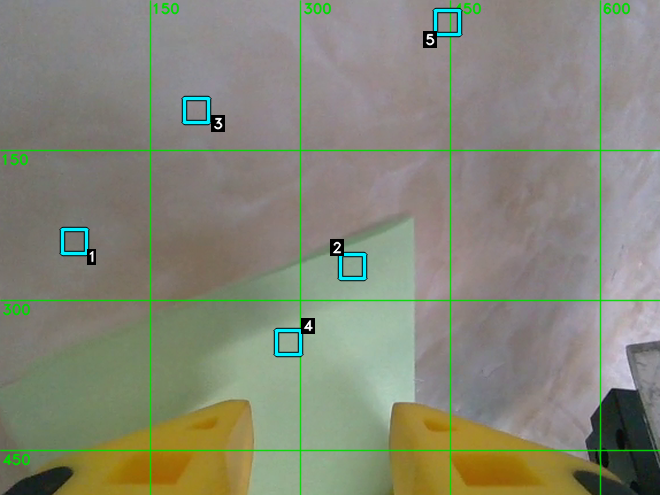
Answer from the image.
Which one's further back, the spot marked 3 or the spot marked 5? the spot marked 5
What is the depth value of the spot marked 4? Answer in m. approximately 0.110m
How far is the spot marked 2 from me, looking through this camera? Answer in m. approximately 0.117m
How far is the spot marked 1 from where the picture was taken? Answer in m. approximately 0.074m
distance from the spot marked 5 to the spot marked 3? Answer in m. approximately 0.071m
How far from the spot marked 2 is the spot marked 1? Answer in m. approximately 0.065m
